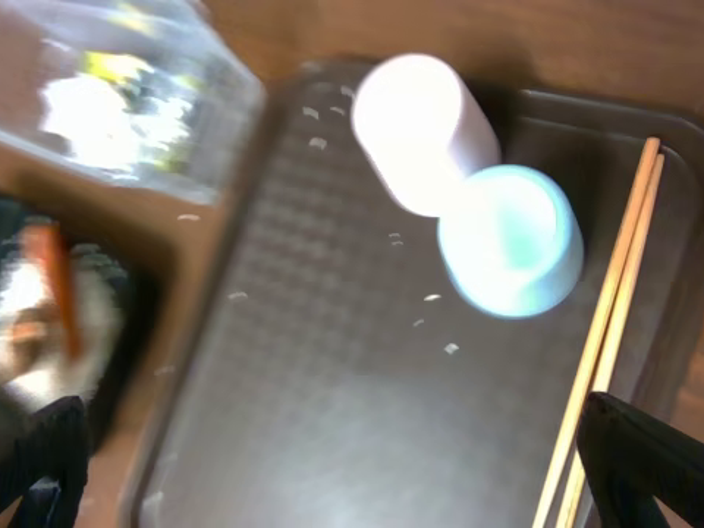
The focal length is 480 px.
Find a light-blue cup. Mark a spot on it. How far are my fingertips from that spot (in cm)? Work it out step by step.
Where the fingertips would meet: at (336, 436), depth ≈ 9.5 cm
Light-blue cup: at (509, 229), depth ≈ 20.5 cm
Ahead = object depth - fingertip depth = 20.5 - 9.5 = 11.0 cm
Right of the fingertips ≈ 7.4 cm
Down from the fingertips ≈ -4.9 cm
Distance = √(ahead² + right² + down²) = √(11.0² + 7.4² + (-4.9)²) = 14.1 cm
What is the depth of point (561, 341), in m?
0.266
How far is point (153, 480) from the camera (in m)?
0.366
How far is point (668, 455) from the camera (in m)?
0.065
